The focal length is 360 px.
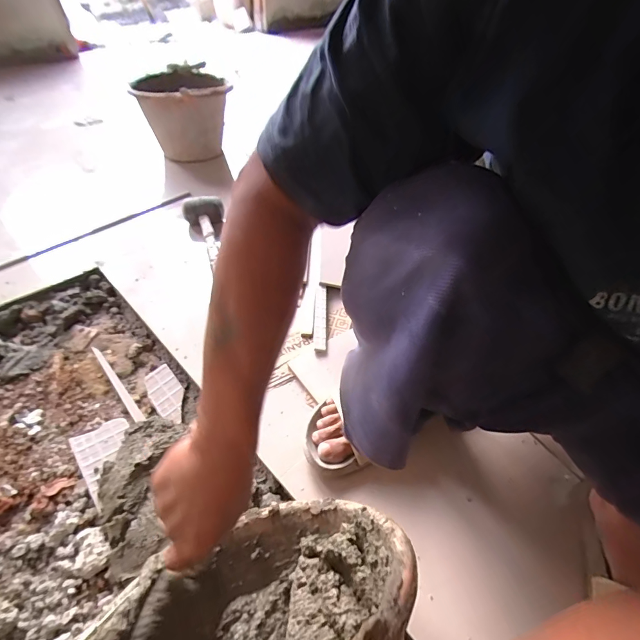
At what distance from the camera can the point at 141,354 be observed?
0.654 m

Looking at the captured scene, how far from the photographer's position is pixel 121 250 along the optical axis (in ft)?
2.663

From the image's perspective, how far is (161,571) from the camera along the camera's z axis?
1.096 ft

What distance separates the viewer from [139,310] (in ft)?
2.276

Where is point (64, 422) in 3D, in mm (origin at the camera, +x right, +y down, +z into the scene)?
(-399, 160, 565)

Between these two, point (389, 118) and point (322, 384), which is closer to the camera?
point (389, 118)

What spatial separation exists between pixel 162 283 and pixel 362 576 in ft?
2.092

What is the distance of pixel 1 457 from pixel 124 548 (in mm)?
245

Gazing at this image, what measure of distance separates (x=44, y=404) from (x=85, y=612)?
1.033ft

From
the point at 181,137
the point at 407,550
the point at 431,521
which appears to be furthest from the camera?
the point at 181,137

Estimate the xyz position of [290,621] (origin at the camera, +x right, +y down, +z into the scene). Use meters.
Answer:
(-0.029, 0.299, 0.360)

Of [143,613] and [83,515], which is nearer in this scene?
[143,613]

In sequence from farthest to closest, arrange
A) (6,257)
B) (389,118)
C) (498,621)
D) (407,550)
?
(6,257) > (498,621) > (407,550) > (389,118)

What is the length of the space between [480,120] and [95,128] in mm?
1538

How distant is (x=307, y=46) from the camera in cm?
234.5

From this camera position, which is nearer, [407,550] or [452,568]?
[407,550]

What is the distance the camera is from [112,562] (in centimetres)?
42.9

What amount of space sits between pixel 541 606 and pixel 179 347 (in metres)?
0.608

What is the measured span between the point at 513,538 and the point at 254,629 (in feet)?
1.062

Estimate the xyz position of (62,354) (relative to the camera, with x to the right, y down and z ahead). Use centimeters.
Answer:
(-46.1, 6.2, 64.8)

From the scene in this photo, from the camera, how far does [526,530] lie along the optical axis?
45.8 cm

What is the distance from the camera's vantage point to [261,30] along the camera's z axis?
215.0 centimetres

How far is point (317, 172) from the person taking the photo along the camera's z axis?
0.729 ft
